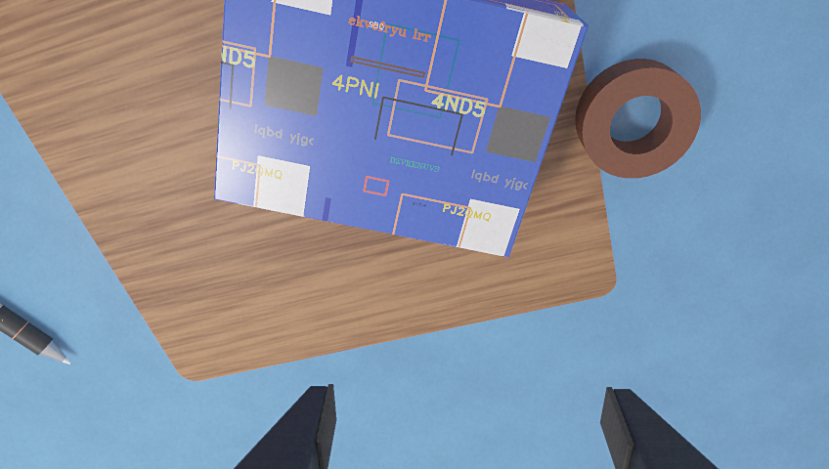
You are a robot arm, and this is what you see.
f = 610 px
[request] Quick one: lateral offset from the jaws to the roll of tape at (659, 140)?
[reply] 114 mm right.
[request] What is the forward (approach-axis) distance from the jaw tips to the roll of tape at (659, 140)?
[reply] 203 mm.
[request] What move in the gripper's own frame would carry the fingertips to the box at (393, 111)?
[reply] 26 mm left / 24 mm up / 161 mm forward.
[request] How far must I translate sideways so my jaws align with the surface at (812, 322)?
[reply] 245 mm right.
